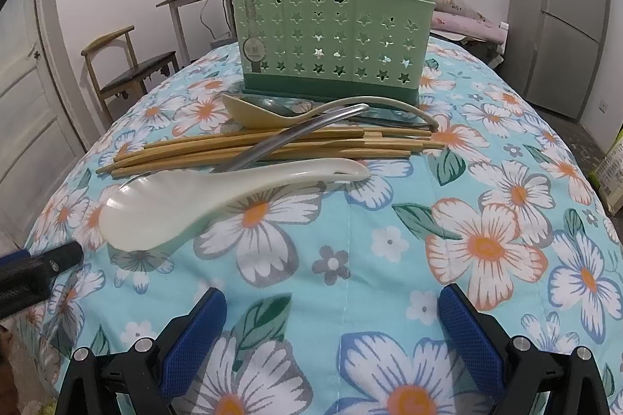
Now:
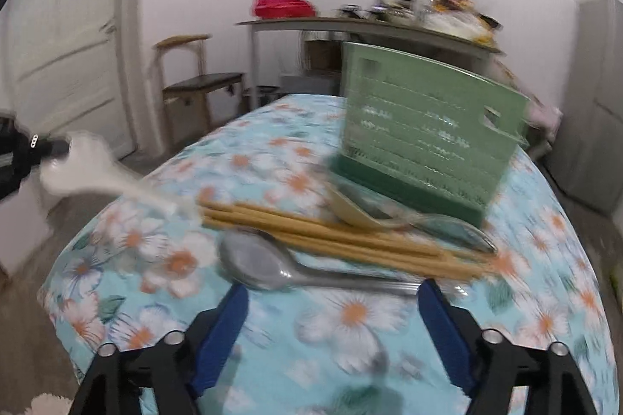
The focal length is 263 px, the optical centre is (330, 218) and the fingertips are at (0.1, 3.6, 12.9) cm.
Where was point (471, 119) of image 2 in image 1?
out of view
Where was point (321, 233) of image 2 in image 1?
[222, 143]
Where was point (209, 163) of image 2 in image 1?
[125, 124]
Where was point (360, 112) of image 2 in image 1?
[251, 25]
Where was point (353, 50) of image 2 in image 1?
out of view
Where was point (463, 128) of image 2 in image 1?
[362, 3]
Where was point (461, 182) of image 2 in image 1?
[377, 62]
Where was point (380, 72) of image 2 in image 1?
out of view
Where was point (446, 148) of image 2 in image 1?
[349, 29]
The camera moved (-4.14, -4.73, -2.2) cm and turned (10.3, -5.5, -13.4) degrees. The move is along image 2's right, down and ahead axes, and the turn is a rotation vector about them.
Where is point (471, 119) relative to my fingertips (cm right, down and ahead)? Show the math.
Same point in image 1: out of view, so can't triangulate
Estimated depth ≈ 18.3 cm
Right of the camera ≈ 11.6 cm
Down from the camera ≈ -8.1 cm
Offset = (right, down, depth) - fingertips = (11.6, -8.1, 18.3) - (0.1, 3.6, 12.9) = (11.5, -11.7, 5.4) cm
Between the fingers? no
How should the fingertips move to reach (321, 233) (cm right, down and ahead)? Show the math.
Same point in image 1: (222, 143)
Lens distortion: too large to triangulate
Estimated depth ≈ 20.4 cm
Right of the camera = (x - centre x) × depth / focal length = (321 - 330) × 20.4 / 263 = -0.7 cm
Down from the camera = (y - centre y) × depth / focal length = (233 - 218) × 20.4 / 263 = 1.2 cm
Offset = (right, down, depth) - fingertips = (-0.7, 1.2, 20.4) - (0.1, 3.6, 12.9) = (-0.8, -2.4, 7.5) cm
Between the fingers? no
